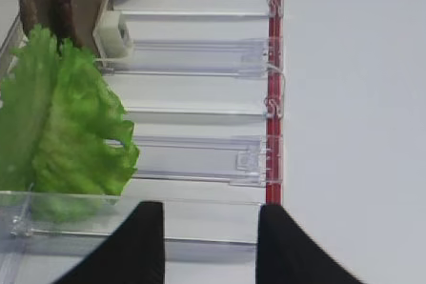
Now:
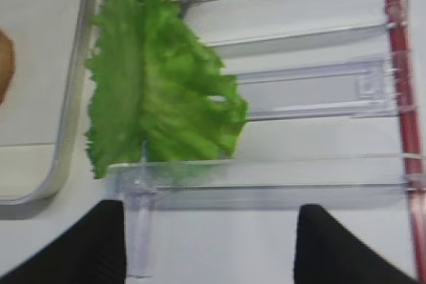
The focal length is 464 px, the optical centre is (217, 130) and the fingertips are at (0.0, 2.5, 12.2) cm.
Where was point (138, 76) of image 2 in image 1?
[42, 115]
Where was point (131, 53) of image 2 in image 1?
[40, 92]
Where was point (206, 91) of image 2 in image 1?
[104, 134]
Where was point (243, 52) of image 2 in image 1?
[144, 121]
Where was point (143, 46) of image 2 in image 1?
[53, 90]
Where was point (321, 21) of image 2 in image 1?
[215, 104]
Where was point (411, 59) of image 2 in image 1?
[281, 143]
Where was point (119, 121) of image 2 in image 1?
[13, 150]
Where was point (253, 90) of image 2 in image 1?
[146, 153]
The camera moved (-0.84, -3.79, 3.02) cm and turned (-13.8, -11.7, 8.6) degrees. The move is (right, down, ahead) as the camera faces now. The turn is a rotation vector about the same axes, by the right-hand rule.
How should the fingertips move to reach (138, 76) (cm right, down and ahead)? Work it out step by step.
In image 1: (42, 115)
Lens distortion: small
Without the rotation = (42, 115) rotated by (13.8, 11.7, -8.6) degrees = (132, 23)
Disparity in y = 23 - 76 = -53 px
Pixels from centre = 23 - 130 = -107 px
Depth = (focal length × move down - pixels from centre × move ahead) / disparity = (464 × (-3.79) - (-107) × 3.02) / (-53) = (-1758.56 - (-323.14)) / (-53) = -1435.42 / (-53) = 27.1 cm
Right of the camera = (x - centre x) × depth / focal length = (138 - 217) × 27.1 / 464 = -4.6 cm
Down from the camera = (y - centre y) × depth / focal length = (76 - 130) × 27.1 / 464 = -3.2 cm
Offset = (right, down, depth) - fingertips = (-4.6, -3.2, 27.1) - (0.0, 2.5, 12.2) = (-4.6, -5.7, 14.9) cm
Would the fingertips close on that exact spot? no
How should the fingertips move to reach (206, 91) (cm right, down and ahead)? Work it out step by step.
In image 1: (104, 134)
Lens distortion: small
Without the rotation = (104, 134) rotated by (13.8, 11.7, -8.6) degrees = (193, 32)
Disparity in y = 32 - 91 = -59 px
Pixels from centre = 32 - 130 = -98 px
Depth = (focal length × move down - pixels from centre × move ahead) / disparity = (464 × (-3.79) - (-98) × 3.02) / (-59) = (-1758.56 - (-295.96)) / (-59) = -1462.6 / (-59) = 24.8 cm
Right of the camera = (x - centre x) × depth / focal length = (206 - 217) × 24.8 / 464 = -0.6 cm
Down from the camera = (y - centre y) × depth / focal length = (91 - 130) × 24.8 / 464 = -2.1 cm
Offset = (right, down, depth) - fingertips = (-0.6, -2.1, 24.8) - (0.0, 2.5, 12.2) = (-0.6, -4.6, 12.6) cm
Would the fingertips close on that exact spot? no
